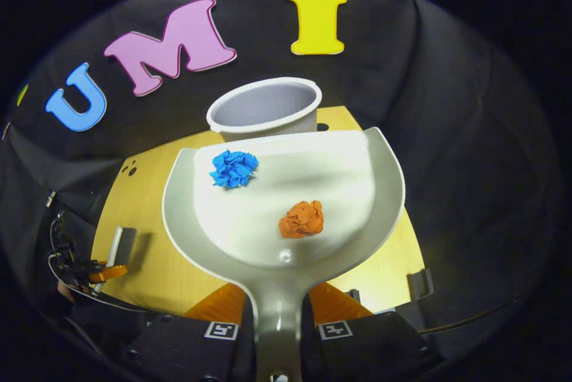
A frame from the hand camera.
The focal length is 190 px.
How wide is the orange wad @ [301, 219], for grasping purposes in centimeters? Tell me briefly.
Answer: 3.8 cm
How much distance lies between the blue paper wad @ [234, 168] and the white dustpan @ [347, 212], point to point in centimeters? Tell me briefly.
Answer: ~11.2 cm
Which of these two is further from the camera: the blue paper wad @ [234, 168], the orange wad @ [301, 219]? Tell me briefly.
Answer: That would be the blue paper wad.
